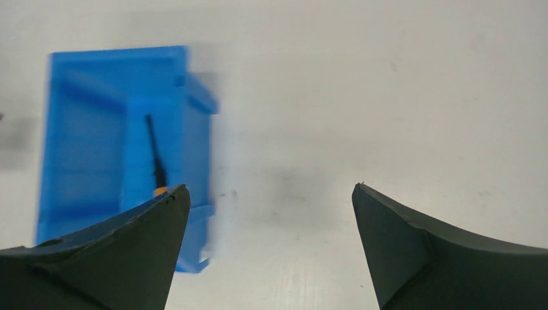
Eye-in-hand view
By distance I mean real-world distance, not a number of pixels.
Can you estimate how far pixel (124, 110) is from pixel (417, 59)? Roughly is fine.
It's about 16 inches.

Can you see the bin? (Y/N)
Y

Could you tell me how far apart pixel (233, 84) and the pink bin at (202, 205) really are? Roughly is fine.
This photo doesn't show any pink bin.

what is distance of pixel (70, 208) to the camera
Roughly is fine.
About 12 inches from the camera.

